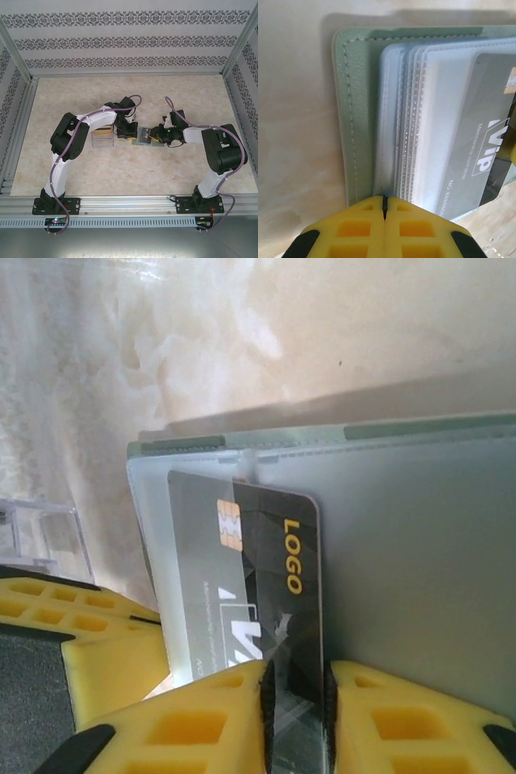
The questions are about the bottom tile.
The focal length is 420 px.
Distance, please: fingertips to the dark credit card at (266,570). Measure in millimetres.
The gap is 26 millimetres.
